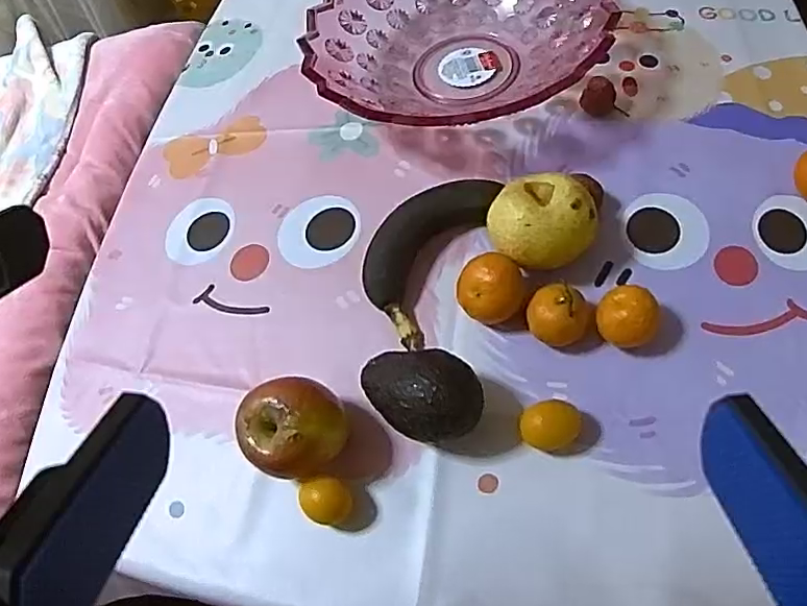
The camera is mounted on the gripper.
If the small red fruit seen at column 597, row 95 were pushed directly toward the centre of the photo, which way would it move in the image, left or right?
left

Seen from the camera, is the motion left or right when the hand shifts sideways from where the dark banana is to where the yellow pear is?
right

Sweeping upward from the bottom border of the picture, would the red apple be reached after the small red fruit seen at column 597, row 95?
no

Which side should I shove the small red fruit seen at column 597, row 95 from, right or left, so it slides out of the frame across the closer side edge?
left

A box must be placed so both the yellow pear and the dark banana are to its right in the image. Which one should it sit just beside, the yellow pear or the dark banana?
the dark banana

